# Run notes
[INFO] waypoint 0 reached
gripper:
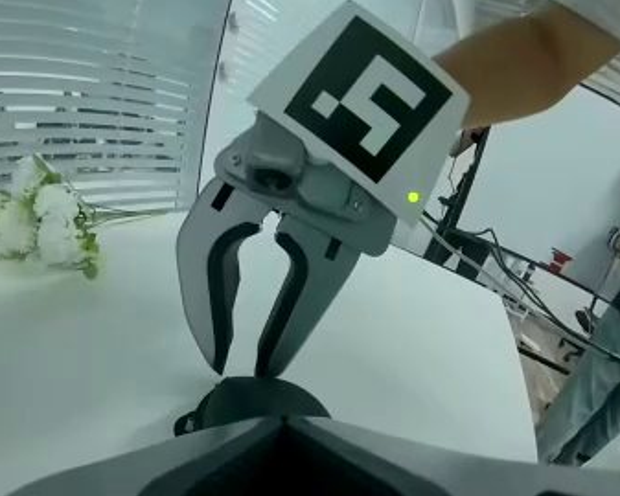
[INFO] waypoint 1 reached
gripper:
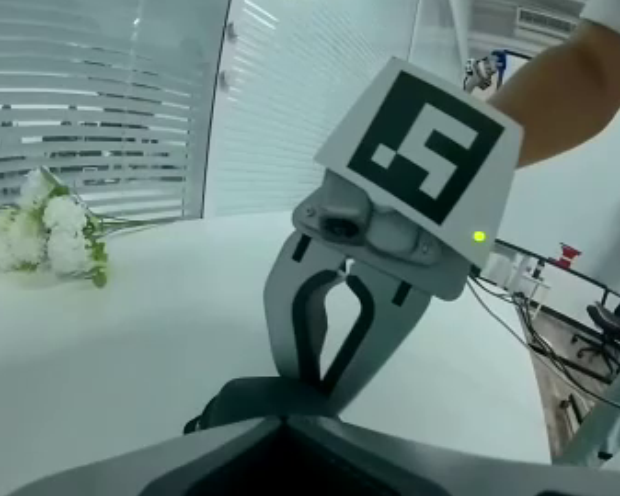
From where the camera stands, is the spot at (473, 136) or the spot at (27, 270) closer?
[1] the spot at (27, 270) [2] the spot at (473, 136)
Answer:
2
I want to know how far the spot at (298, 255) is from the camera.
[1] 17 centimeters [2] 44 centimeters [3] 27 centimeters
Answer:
1
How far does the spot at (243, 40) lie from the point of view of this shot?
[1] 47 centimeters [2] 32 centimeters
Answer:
1
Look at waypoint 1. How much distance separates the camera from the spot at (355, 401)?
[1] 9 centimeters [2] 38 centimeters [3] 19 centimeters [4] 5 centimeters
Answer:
3
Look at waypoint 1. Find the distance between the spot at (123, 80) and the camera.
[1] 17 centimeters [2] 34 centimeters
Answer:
2
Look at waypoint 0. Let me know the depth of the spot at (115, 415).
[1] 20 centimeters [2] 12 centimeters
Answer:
2
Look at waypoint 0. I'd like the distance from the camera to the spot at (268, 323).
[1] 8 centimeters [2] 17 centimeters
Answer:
2
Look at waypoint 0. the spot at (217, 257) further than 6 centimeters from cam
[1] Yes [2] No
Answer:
1
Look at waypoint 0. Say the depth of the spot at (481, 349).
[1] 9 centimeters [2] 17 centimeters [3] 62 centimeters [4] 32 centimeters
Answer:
4
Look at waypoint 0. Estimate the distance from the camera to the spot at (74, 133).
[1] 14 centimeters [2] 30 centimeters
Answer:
2
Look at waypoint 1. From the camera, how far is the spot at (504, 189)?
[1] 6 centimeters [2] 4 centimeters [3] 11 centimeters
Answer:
3
